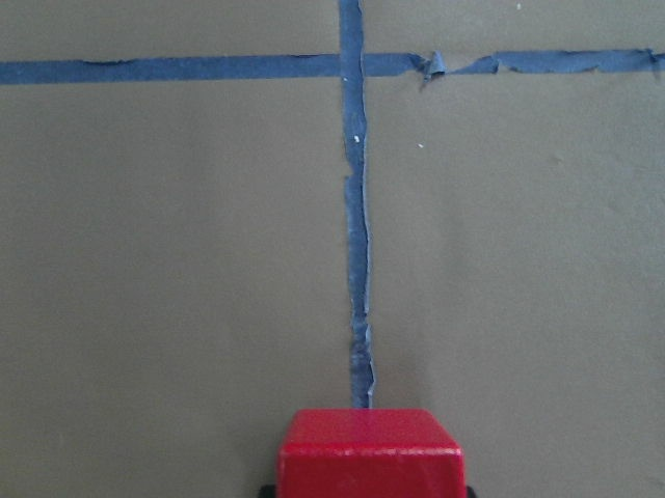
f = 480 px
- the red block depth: 12.9cm
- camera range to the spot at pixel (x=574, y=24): 20.4cm
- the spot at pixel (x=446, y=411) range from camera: 18.1cm
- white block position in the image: no white block in view
